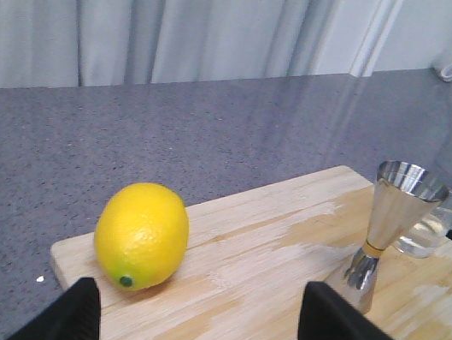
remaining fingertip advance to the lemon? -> Moving straight along its axis, the tool tip reaches the level of the lemon after 15.2 cm.
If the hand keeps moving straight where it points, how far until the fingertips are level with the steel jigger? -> The along-axis distance from the fingertips to the steel jigger works out to 17.9 cm.
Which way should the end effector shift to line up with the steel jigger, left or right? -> With the gripper as reference, the steel jigger sits to the right.
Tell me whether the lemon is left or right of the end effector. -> To grasp the lemon, the jaws have to slide left.
